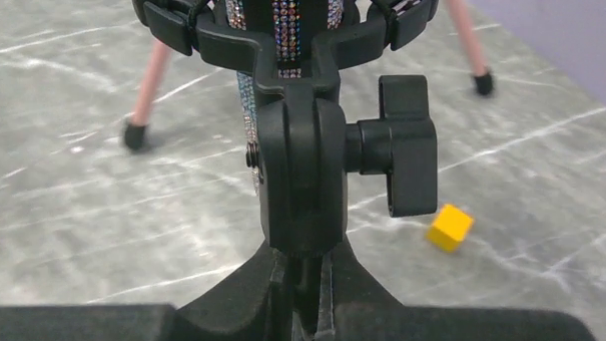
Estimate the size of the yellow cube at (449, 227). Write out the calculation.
Real size ~ 3.5 cm
Edge pixels: (437, 246), (461, 211)
Apparent size = sqrt((461 - 437)**2 + (246 - 211)**2) = 42 px
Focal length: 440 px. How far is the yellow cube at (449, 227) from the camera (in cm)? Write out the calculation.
Depth = focal length * real size / apparent size = 440 * 3.5 / 42 = 36.7 cm
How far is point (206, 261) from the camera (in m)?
0.341
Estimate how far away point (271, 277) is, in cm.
9.4
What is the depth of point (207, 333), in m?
0.041
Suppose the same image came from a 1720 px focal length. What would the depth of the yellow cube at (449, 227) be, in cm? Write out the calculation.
Depth = focal length * real size / apparent size = 1720 * 3.5 / 42 = 143.3 cm
